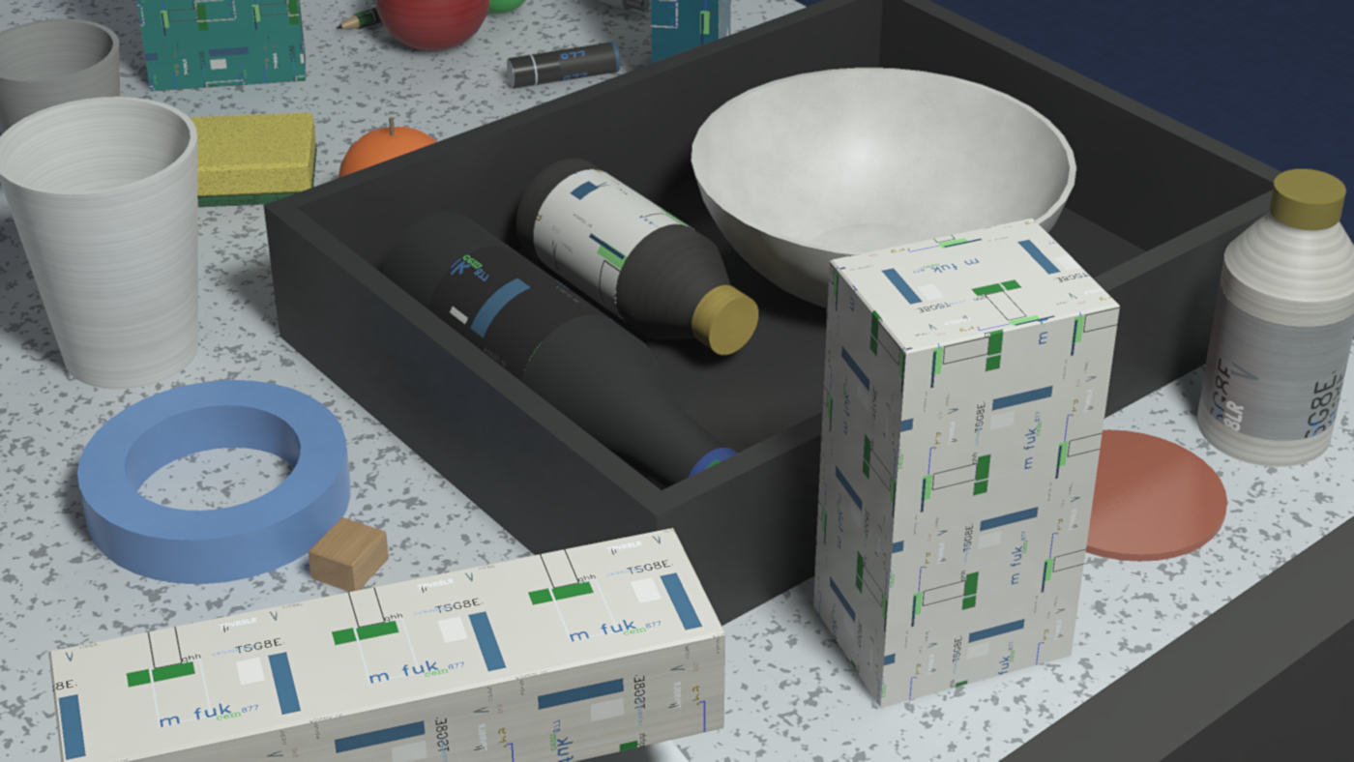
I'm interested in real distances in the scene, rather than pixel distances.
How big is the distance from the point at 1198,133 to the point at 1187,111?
1495 millimetres

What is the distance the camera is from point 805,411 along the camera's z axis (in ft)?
3.361

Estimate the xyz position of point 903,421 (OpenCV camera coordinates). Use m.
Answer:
(0.081, 0.014, 0.786)

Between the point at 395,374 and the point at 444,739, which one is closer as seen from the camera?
the point at 444,739

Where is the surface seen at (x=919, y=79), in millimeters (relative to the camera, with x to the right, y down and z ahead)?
(128, -159, 1160)

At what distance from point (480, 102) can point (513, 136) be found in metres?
0.184

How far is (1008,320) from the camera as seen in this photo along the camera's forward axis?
784 mm

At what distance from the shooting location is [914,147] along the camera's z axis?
45.92 inches

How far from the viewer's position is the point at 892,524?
2.671 ft

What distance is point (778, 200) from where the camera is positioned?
1.149 meters

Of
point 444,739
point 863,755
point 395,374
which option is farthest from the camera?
point 395,374

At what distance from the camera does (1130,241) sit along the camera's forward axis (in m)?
1.146

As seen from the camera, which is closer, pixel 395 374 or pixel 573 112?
pixel 395 374

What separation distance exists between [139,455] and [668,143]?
346 mm

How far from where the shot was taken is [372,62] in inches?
52.01

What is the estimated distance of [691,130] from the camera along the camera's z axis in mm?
1182

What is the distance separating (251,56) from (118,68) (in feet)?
0.473
